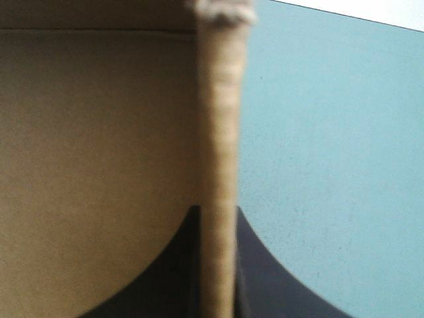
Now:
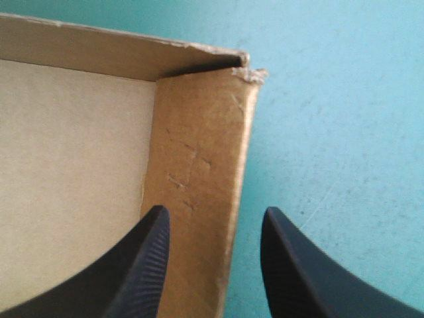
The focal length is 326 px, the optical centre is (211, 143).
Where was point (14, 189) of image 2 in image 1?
out of view
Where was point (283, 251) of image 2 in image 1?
on the gripper
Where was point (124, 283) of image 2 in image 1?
on the gripper
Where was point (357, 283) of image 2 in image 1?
on the gripper
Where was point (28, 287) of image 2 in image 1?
out of view
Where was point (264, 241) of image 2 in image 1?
on the gripper
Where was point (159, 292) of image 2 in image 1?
on the gripper
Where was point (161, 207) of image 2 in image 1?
on the gripper
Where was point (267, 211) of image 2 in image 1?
on the gripper
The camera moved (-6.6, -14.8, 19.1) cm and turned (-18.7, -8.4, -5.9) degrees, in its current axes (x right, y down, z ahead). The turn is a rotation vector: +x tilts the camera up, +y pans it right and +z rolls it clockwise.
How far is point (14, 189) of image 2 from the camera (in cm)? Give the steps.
In image 1: out of view, so can't triangulate
Estimated depth ≈ 22.9 cm
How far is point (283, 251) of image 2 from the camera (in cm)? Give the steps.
In image 1: it moves with the camera, so can't triangulate
Estimated depth ≈ 9.1 cm
